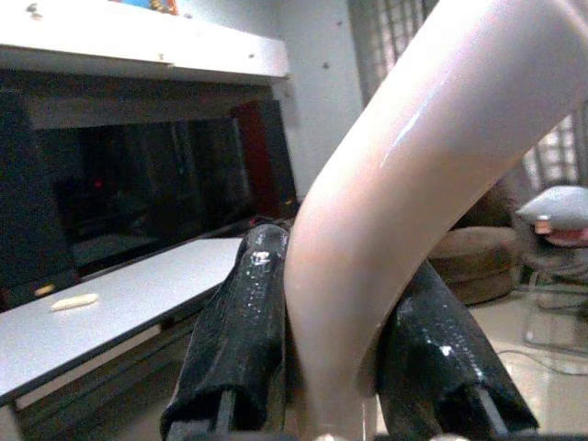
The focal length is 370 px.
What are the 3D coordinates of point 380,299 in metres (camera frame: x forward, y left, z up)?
(0.061, -0.014, -0.014)

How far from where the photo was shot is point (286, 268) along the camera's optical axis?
66 millimetres

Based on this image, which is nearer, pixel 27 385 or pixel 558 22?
pixel 558 22

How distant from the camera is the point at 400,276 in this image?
2.37 inches

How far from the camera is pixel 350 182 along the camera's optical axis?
0.059 metres

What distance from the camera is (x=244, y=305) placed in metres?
0.058

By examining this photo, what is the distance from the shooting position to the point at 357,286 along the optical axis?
60 mm

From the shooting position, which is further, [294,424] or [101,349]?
[101,349]

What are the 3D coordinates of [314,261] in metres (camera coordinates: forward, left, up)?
(0.061, -0.003, -0.007)

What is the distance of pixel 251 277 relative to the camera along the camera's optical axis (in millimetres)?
63

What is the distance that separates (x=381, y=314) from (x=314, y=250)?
16mm

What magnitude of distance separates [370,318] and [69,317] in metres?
0.996

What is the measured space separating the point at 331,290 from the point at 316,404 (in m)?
0.022

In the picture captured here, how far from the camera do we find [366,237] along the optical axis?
0.057 meters

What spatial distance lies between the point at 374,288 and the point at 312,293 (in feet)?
0.033

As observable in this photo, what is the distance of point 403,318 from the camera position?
6.0cm

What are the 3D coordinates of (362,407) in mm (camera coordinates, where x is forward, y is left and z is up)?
(67, -12, -35)

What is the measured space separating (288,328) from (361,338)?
0.012 meters

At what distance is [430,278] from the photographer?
0.066m

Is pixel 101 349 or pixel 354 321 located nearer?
pixel 354 321
